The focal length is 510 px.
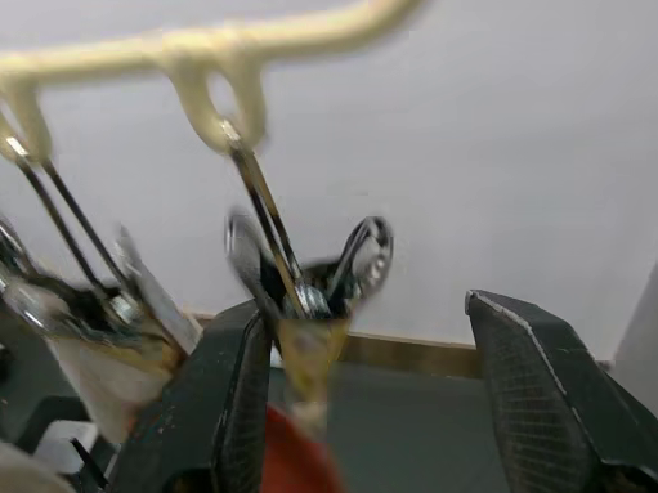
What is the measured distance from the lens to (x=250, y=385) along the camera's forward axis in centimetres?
7.8

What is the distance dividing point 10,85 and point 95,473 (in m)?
0.786

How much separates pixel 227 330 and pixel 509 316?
0.158 feet

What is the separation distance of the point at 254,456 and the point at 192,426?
0.059ft

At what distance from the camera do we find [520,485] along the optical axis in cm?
7.7

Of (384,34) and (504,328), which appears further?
(384,34)

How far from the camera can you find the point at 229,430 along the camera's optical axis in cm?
6.5

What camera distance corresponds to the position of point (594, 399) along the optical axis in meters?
0.066

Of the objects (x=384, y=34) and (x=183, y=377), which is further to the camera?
(x=384, y=34)

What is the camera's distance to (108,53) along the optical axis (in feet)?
0.475

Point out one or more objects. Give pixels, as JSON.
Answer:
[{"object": "metal clip", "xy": [308, 283]}]

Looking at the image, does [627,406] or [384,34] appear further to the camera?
[384,34]

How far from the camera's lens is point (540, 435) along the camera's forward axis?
2.83 inches

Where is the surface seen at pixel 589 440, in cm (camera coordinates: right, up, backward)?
(3.2, -2.4, -6.1)

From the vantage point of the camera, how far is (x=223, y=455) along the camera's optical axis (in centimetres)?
6.2

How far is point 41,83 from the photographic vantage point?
151 mm

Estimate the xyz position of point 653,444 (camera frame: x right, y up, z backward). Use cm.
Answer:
(4.0, -2.5, -6.1)

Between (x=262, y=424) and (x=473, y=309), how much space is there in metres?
0.049
